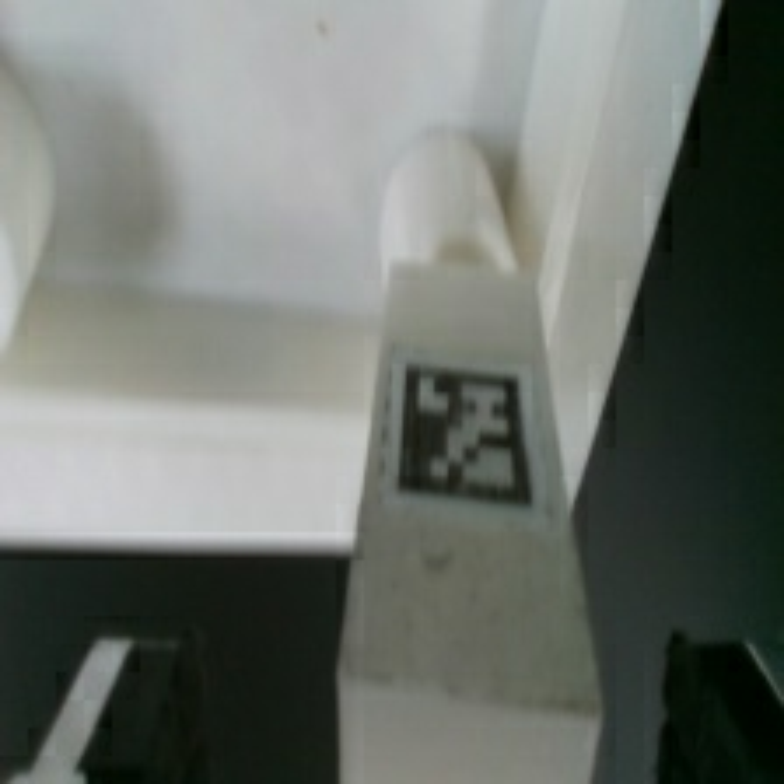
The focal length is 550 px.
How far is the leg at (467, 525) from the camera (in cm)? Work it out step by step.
Real size ≈ 3.1 cm
Opposite edges: (358, 525), (572, 525)
Size in the image = 572 − 358 = 214 px
Depth = focal length × real size / size in the image = 550 × 3.1 / 214 = 8.0 cm
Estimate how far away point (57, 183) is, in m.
0.139
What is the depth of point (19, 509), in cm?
14.3
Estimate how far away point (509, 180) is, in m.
0.153
